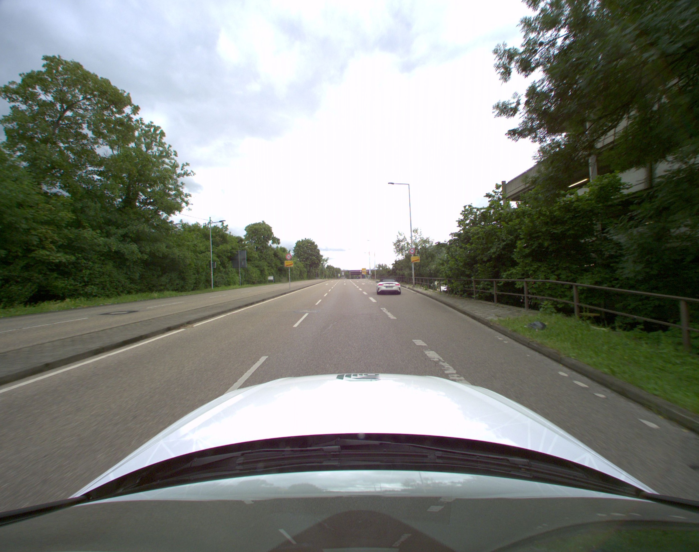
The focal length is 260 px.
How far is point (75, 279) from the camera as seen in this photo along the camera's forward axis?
14639 mm

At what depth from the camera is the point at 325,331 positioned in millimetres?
7077

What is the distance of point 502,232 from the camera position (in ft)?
40.0

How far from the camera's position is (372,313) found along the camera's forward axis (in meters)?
10.5

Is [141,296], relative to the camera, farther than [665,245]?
Yes

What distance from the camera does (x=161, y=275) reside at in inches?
874

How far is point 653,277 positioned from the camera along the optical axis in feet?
25.8

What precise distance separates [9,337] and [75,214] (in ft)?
43.0

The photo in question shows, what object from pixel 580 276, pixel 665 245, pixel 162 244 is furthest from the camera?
pixel 162 244

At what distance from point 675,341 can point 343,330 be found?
7.07 metres

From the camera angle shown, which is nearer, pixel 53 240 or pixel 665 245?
pixel 665 245

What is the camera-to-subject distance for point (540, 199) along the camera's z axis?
25.6 ft

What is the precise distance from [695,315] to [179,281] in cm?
2945

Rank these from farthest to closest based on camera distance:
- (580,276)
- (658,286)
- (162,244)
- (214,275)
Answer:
(214,275), (162,244), (580,276), (658,286)

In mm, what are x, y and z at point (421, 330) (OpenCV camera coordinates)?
(1838, 1514, 7209)

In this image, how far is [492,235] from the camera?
1179 centimetres

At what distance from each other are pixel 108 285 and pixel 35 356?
1513 cm

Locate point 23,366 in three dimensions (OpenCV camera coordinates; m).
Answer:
(-5.30, 1.46, 4.19)

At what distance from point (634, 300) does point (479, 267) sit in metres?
5.13

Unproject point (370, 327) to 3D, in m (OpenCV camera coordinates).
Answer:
(0.45, 1.52, 7.59)

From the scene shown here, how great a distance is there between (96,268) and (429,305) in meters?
19.2

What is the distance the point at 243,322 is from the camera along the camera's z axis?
28.2ft

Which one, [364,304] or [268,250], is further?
[268,250]
